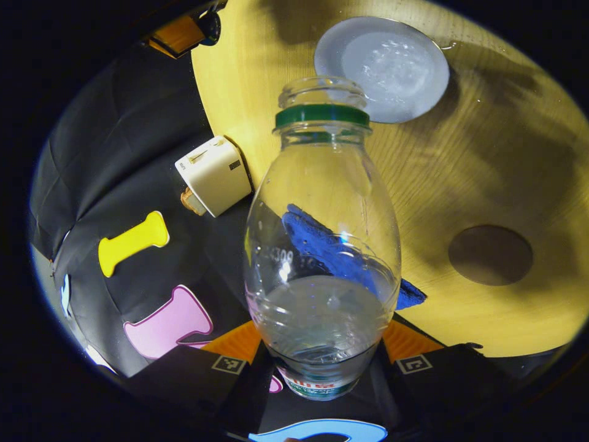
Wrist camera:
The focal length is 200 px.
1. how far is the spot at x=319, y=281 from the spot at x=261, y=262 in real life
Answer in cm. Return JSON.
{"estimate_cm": 2.5}
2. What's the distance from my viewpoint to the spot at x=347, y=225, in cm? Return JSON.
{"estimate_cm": 7.0}
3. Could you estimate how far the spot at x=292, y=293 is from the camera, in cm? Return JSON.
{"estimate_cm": 7.5}
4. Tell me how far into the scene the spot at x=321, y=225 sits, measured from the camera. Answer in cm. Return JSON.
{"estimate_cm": 7.1}
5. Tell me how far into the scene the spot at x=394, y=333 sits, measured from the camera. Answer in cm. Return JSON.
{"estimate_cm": 8.7}
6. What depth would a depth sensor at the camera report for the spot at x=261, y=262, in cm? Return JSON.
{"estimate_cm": 7.8}
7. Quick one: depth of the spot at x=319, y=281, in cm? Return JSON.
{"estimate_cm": 7.2}
